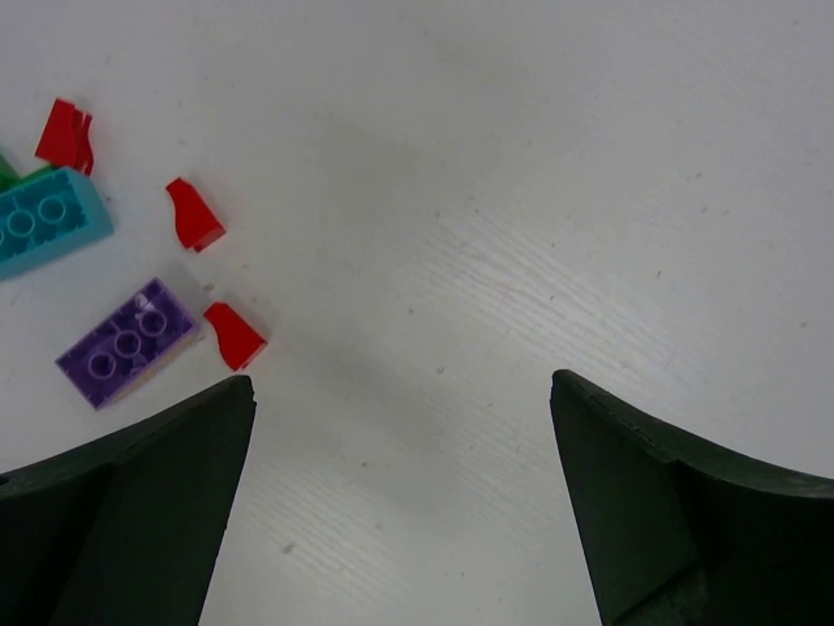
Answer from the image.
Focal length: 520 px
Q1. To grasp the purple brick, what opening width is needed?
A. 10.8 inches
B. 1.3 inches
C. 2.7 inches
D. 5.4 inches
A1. B

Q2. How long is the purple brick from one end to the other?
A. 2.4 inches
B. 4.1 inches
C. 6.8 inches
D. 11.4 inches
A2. A

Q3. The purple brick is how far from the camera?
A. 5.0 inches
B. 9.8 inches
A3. B

